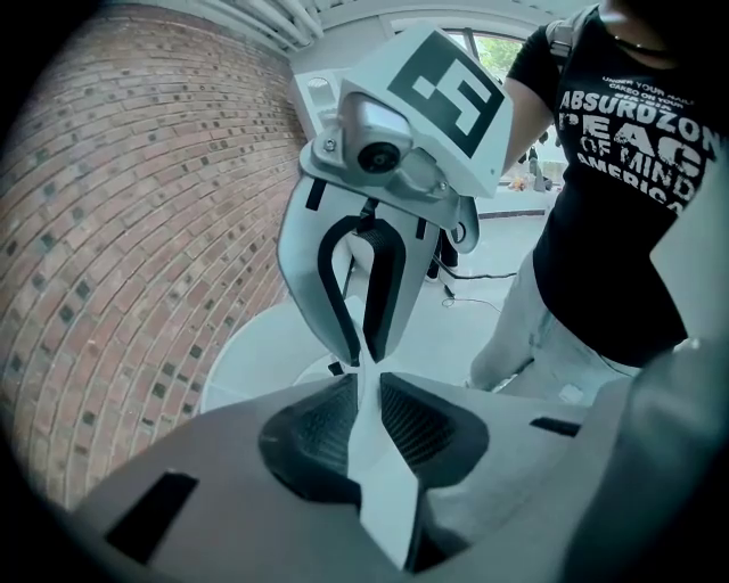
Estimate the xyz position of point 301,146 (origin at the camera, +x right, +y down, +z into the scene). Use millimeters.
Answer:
(-580, -1278, 1217)

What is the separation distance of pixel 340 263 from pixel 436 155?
5.751ft

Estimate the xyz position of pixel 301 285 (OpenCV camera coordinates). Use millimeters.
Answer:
(-43, -3, 109)

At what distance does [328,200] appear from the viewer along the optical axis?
10.2cm

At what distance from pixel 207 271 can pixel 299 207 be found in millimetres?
712

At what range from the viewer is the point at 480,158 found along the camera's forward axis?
0.287ft

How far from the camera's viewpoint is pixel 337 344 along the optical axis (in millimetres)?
120

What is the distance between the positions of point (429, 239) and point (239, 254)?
2.793 ft

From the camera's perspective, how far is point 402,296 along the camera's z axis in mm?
130

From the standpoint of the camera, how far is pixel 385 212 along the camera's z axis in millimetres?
115

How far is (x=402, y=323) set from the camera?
0.134 meters

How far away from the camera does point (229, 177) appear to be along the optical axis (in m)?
0.603

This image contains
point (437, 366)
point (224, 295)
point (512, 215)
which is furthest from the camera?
point (512, 215)

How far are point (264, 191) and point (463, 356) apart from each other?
1.617 metres

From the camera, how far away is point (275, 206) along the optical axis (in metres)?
0.932

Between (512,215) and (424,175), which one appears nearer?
(424,175)

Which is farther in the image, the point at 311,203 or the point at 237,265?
the point at 237,265
